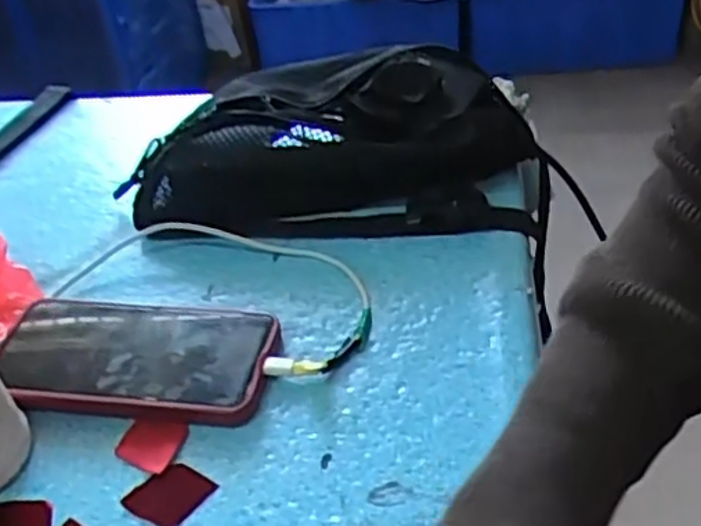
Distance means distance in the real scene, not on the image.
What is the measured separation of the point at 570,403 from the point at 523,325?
0.444 feet

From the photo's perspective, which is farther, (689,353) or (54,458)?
(54,458)

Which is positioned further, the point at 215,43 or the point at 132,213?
the point at 215,43

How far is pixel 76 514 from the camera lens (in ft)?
1.357

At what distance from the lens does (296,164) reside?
55.7cm

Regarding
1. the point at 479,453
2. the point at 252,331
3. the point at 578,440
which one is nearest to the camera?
the point at 578,440

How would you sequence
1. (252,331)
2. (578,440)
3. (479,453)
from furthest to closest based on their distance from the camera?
(252,331) → (479,453) → (578,440)

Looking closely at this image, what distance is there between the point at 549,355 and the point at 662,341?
0.161 feet

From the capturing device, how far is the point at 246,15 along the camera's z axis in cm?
214.0

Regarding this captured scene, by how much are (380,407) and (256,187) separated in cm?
19.6

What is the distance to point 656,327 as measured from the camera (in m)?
0.337

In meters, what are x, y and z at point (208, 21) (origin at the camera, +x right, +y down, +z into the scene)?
(-0.382, -0.649, 2.213)

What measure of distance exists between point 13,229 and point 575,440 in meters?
0.441

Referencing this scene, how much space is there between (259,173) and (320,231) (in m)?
0.058

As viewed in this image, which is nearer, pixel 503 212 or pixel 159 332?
pixel 159 332

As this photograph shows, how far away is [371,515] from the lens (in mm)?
393

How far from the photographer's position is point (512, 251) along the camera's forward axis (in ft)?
1.723

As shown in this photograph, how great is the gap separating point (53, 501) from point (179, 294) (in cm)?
15.5

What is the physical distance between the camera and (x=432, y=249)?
0.532 metres

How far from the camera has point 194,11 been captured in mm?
2142

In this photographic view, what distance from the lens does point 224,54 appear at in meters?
2.315

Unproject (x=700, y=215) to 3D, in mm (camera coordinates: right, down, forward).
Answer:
(153, -21, 348)

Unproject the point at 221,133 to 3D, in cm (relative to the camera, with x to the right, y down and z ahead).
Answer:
(-8.6, -8.7, 55.3)
